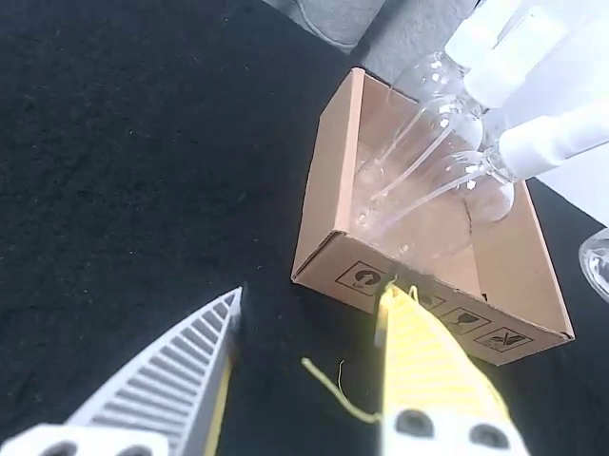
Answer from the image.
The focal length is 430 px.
Question: Which has more distance from the camera: the spot at (124, 339) or the spot at (365, 210)?
Answer: The spot at (365, 210)

Question: depth from camera for the spot at (44, 184)
(in millimeters)
Answer: 202 millimetres

Question: Hey, which is nearer the camera, the spot at (147, 189) or the spot at (229, 123)?
Answer: The spot at (147, 189)

Question: Estimate depth: the spot at (473, 94). (in millimeters)
Answer: 218 millimetres

Question: What's the range from the camera to the spot at (353, 331)? (in millimeters)
Answer: 237 millimetres

Question: how far away is the spot at (229, 123) from the spot at (365, 210)
(in millimeters)
Answer: 105 millimetres

